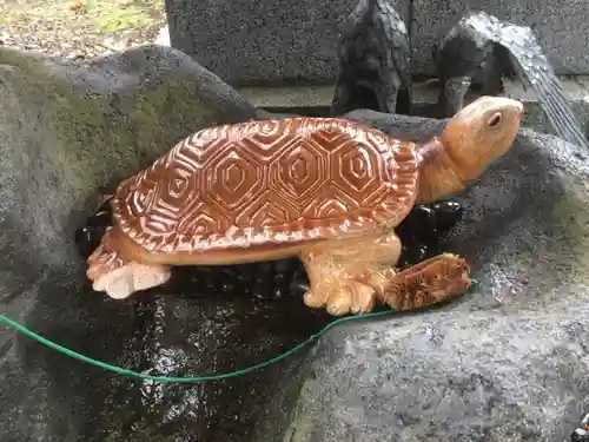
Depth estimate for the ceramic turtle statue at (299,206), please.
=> About 1.41 m from the camera.
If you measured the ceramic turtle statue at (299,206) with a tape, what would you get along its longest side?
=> Roughly 0.56 m.
